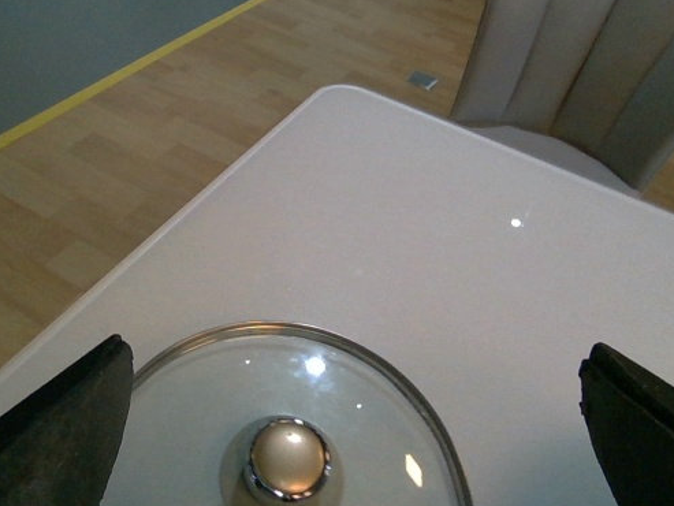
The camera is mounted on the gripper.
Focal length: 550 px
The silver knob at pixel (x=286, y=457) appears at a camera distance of 11.1 in.
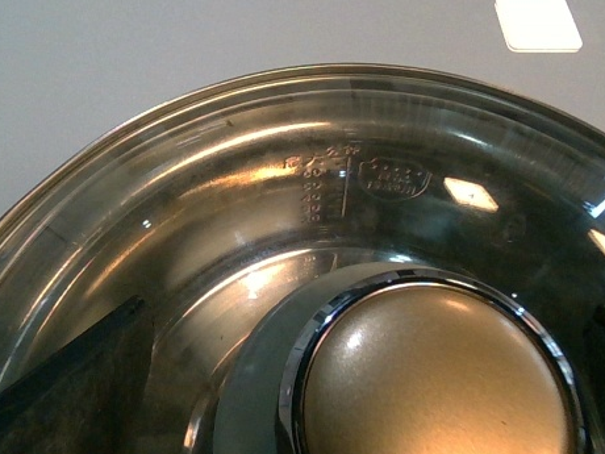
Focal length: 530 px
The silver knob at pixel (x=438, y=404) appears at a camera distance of 3.0 in.
